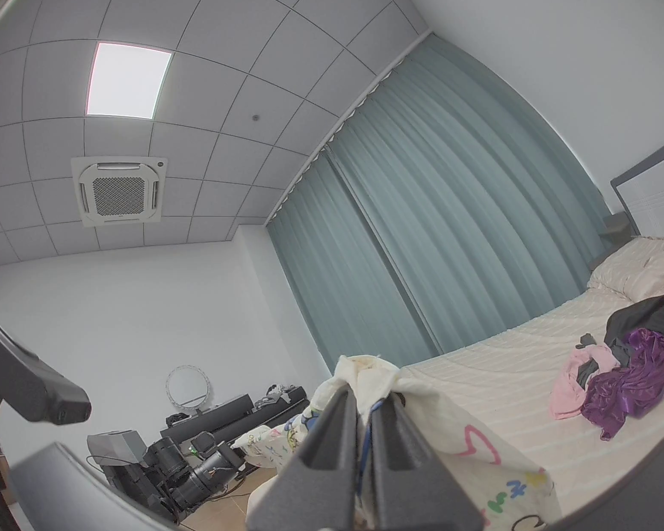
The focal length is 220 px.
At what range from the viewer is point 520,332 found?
3.209 ft

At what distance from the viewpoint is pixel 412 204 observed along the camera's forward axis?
1.827 m

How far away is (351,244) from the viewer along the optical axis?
2345mm

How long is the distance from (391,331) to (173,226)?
2.950 metres

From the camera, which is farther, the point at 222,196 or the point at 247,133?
the point at 222,196

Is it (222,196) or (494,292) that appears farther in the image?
(222,196)

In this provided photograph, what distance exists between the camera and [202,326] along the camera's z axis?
2584 mm

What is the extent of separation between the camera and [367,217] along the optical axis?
2.181 metres

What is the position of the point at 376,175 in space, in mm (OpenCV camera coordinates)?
(423, -884, 2057)

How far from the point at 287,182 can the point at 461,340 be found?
2754 millimetres

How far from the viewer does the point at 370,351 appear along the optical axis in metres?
2.267

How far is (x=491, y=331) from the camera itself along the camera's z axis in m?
1.427

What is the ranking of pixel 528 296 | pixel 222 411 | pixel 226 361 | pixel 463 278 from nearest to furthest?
pixel 528 296 → pixel 463 278 → pixel 222 411 → pixel 226 361

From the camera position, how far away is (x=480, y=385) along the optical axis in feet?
2.544

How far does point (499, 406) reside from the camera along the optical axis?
560mm

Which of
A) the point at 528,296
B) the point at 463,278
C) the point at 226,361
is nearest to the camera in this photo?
the point at 528,296

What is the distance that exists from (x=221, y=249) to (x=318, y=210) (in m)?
1.723

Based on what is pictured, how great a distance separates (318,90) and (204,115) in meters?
1.081

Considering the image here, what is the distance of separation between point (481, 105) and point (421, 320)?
1.927 meters

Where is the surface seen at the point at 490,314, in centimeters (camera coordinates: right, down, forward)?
(122.2, 38.3, 143.2)

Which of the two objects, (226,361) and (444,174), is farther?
(226,361)

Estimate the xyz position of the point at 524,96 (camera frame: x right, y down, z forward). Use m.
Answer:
(1.390, -1.288, 1.020)

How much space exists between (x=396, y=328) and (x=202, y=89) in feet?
8.903
